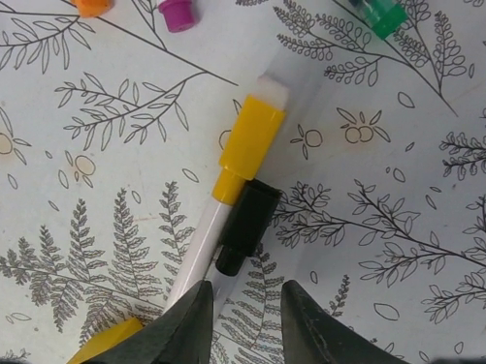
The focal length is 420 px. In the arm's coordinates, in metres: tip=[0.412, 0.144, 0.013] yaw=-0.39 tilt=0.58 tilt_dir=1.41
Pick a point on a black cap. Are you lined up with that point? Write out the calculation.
Black cap: at (251, 213)
Where the gripper would land: (250, 277)
Gap right in the image: about 0.003 m
Gap up in the image: about 0.028 m
Image right, in the arm's axes = (cos(yaw), sin(yaw)) = (cos(-0.39), sin(-0.39)) = (0.925, -0.380)
Image up, in the arm's axes = (-sin(yaw), cos(yaw)) = (0.380, 0.925)
Move = gap right * image right + gap up * image up = 0.003 * (0.925, -0.380) + 0.028 * (0.380, 0.925) = (0.013, 0.025) m
New position = tip + move = (0.412, 0.144) + (0.013, 0.025) = (0.425, 0.169) m
Distance to move = sqrt(0.013^2 + 0.025^2) = 0.028 m
Lined up (within 0.02 m)? 0.028 >= 0.02, so no
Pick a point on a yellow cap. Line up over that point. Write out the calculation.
Yellow cap: at (260, 120)
Where the gripper would land: (250, 277)
Gap right in the image: about 0.006 m
Gap up in the image: about 0.057 m
Image right, in the arm's axes = (cos(yaw), sin(yaw)) = (cos(-0.39), sin(-0.39)) = (0.925, -0.380)
Image up, in the arm's axes = (-sin(yaw), cos(yaw)) = (0.380, 0.925)
Move = gap right * image right + gap up * image up = 0.006 * (0.925, -0.380) + 0.057 * (0.380, 0.925) = (0.027, 0.050) m
New position = tip + move = (0.412, 0.144) + (0.027, 0.050) = (0.439, 0.194) m
Distance to move = sqrt(0.027^2 + 0.050^2) = 0.057 m
Lined up before moving (within 0.02 m)? 0.057 >= 0.02, so no
